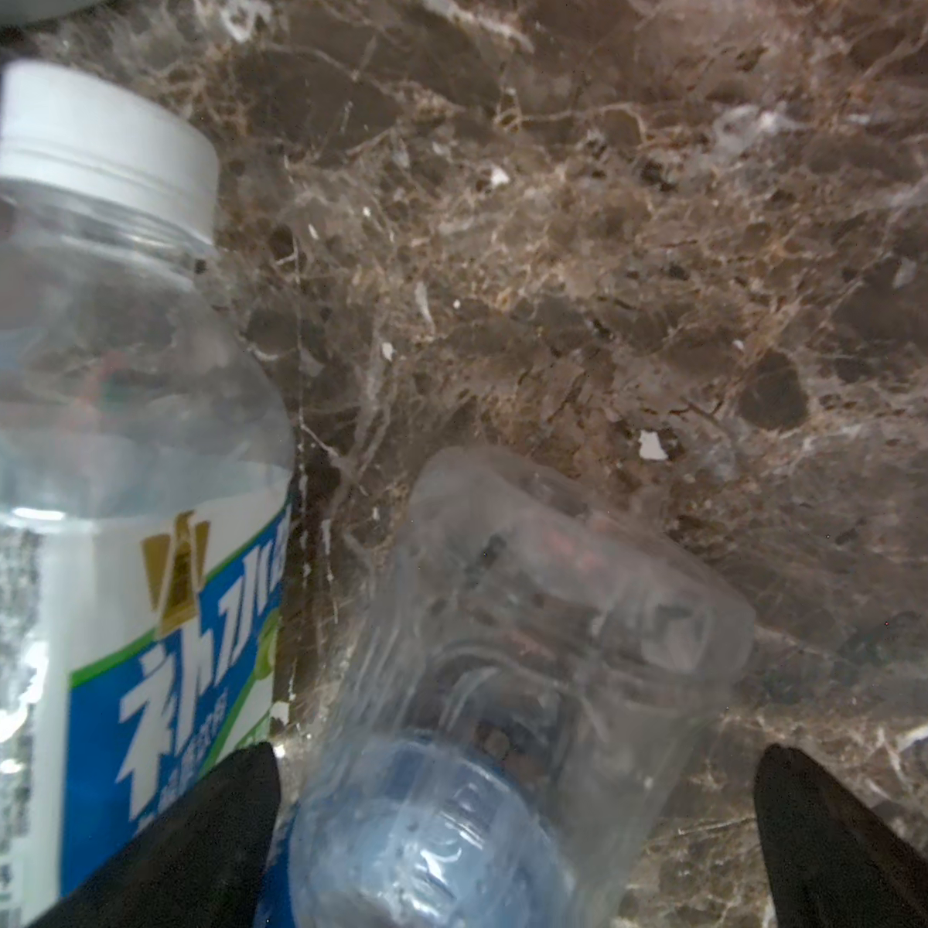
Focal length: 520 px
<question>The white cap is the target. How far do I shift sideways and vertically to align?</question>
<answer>left by 6.3 centimetres / up by 9.5 centimetres</answer>
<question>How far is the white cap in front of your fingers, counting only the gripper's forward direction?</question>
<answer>3.1 centimetres</answer>
